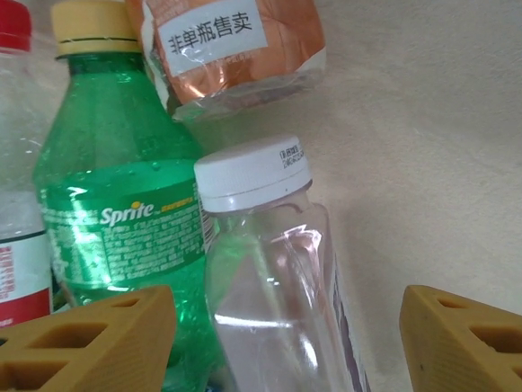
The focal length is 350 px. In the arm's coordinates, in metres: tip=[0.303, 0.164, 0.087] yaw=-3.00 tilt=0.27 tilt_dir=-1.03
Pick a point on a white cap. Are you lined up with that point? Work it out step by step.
White cap: pixel (254, 173)
Going straight down, the gripper lands at: (306, 212)
Gap right in the picture ~ -0.013 m
Gap up in the picture ~ 0.029 m
Picture right, in the arm's axes = (cos(yaw), sin(yaw)) = (cos(-3.00), sin(-3.00)) = (-0.990, -0.141)
Picture up, in the arm's axes = (-sin(yaw), cos(yaw)) = (0.141, -0.990)
Move = gap right * picture right + gap up * picture up = -0.013 * (-0.990, -0.141) + 0.029 * (0.141, -0.990) = (0.017, -0.027) m
Goal = tip + move = (0.303, 0.164) + (0.017, -0.027) = (0.320, 0.137) m
Length of the move = sqrt(0.017**2 + (-0.027)**2) = 0.032 m
Lined up (within 0.02 m)? 0.032 >= 0.02, so no
